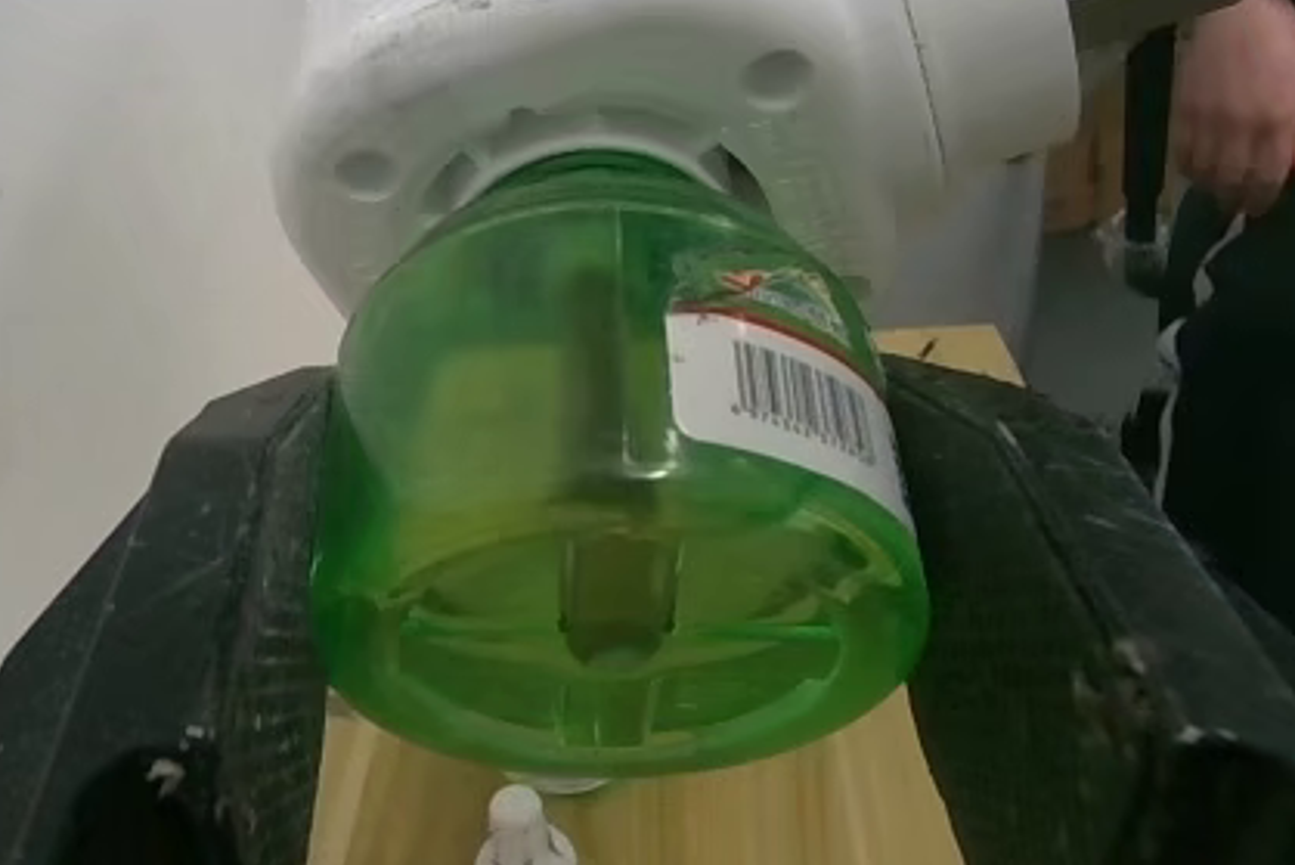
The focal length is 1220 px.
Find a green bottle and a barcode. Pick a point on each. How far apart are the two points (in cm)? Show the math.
Green bottle: pixel (618, 547), depth ≈ 7.3 cm
Barcode: pixel (785, 392), depth ≈ 7.7 cm
Gap in the image plane ≈ 1.4 cm
Depth gap = 7.7 - 7.3 = 0.4 cm
Straight-line distance = √(gap in the image plane² + depth gap²) = √(1.4² + 0.4²) = 1.5 cm
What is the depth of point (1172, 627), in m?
0.062
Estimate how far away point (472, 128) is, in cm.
10.1
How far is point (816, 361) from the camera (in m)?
0.081
